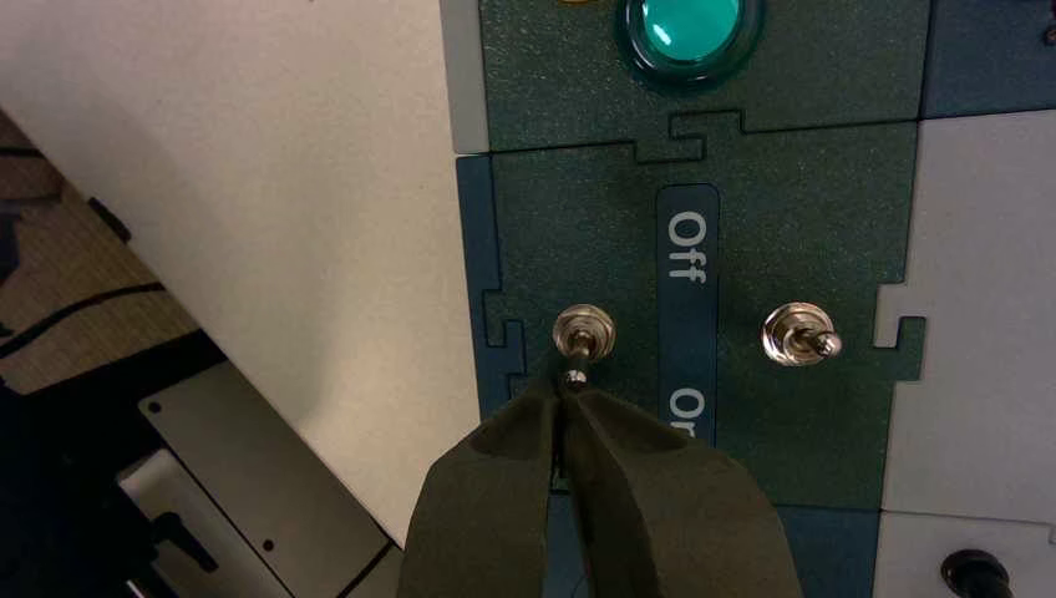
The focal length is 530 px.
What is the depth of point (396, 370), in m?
0.26
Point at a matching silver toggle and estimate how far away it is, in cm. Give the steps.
Position in the image: (800, 334)
Edges: (785, 305), (809, 364)
Span in pixels = sqrt((809 - 785)^2 + (364 - 305)^2) = 64 px
Physical span: about 1.6 cm
Distance from the camera = focal length * physical span / span in pixels = 530 * 1.6 / 64 = 13.2 cm
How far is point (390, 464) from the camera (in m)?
0.28
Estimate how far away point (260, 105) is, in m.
0.25
